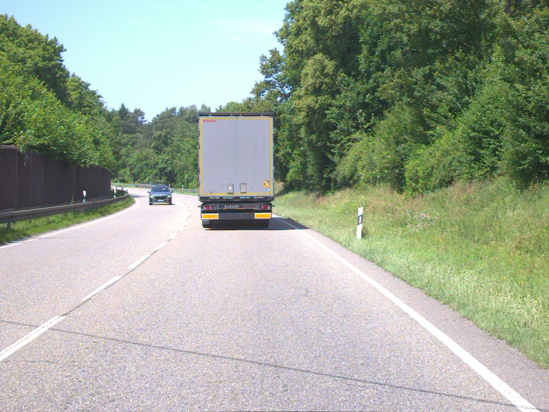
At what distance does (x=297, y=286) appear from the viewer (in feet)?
58.1

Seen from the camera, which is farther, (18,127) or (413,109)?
(413,109)

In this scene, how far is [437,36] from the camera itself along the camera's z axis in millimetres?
48775

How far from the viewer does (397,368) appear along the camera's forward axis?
10.0 m

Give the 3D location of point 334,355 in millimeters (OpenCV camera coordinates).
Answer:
(542, 1345, 10650)

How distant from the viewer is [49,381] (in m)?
9.11

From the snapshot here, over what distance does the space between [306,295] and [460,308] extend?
2.70 metres

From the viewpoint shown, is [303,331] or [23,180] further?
[23,180]

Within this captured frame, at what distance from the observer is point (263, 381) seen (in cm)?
917

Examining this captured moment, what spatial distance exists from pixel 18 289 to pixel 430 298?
19.9 ft

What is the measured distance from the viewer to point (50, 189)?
55.3m

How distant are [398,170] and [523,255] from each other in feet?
103

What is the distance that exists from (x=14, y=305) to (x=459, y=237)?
18.3 meters

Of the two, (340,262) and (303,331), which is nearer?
(303,331)

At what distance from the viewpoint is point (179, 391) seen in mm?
8738

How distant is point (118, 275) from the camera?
19829 mm

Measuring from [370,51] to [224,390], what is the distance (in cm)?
6721

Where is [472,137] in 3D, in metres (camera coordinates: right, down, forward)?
(6.68, -2.29, 39.59)

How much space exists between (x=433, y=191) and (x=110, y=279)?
29033 millimetres

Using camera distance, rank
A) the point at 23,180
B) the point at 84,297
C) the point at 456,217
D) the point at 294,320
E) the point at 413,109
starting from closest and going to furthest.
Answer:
the point at 294,320 < the point at 84,297 < the point at 456,217 < the point at 23,180 < the point at 413,109

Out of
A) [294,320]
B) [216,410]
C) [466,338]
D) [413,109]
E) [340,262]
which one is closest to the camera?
[216,410]

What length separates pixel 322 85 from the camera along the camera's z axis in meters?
74.5

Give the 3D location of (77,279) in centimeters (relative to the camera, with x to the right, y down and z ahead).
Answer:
(-317, 118, 1895)
